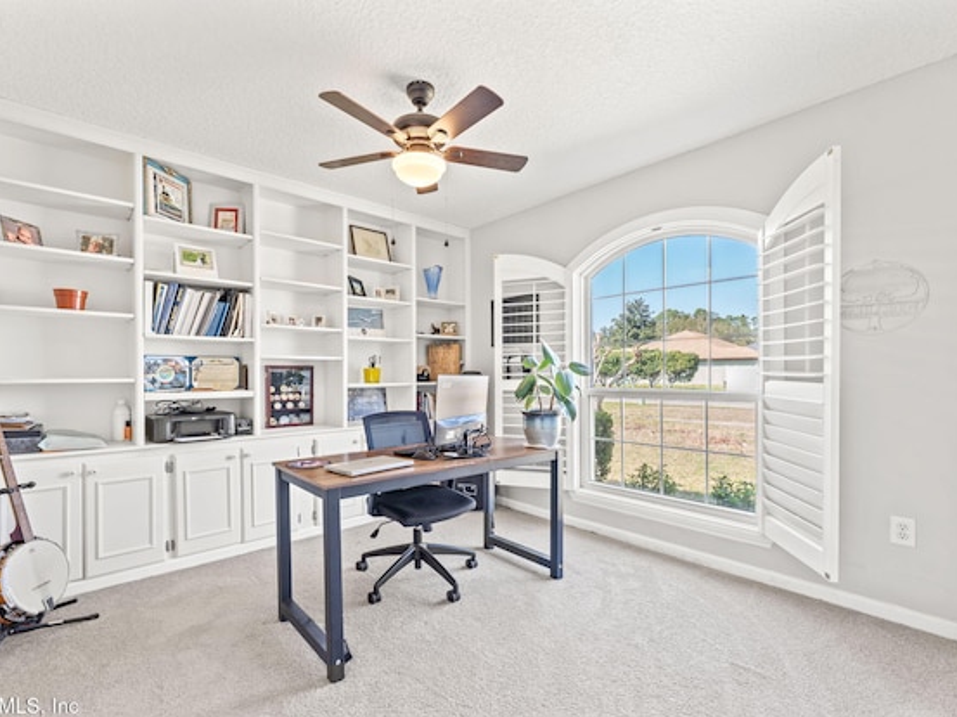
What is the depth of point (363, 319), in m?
4.523
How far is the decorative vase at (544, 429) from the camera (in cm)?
307.8
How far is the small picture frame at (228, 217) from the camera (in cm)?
358.8
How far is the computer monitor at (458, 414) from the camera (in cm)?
279.1
